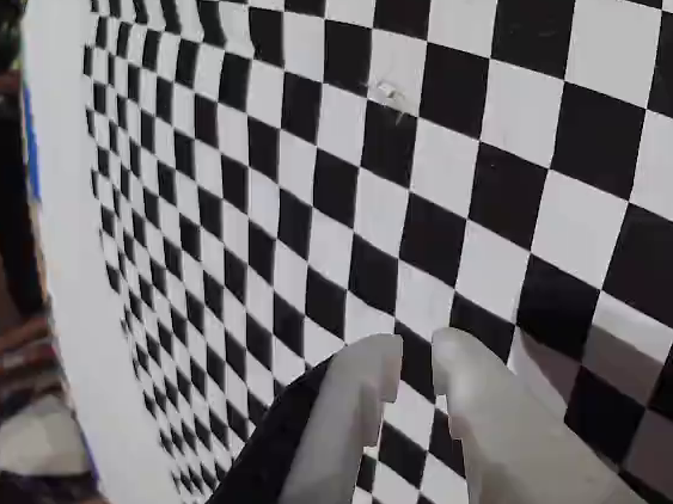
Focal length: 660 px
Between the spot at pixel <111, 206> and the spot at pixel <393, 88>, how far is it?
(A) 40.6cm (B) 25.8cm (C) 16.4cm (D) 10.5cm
B
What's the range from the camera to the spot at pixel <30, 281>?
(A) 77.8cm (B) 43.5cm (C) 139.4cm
A
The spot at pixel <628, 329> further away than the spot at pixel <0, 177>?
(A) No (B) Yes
A
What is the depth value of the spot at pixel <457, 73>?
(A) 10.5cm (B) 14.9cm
B
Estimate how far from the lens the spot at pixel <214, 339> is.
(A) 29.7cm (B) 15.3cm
A
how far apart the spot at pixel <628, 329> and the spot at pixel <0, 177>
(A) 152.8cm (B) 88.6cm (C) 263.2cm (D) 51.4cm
B
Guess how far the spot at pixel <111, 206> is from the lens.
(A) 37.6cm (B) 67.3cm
A
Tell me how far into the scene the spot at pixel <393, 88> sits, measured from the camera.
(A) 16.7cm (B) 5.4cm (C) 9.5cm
A
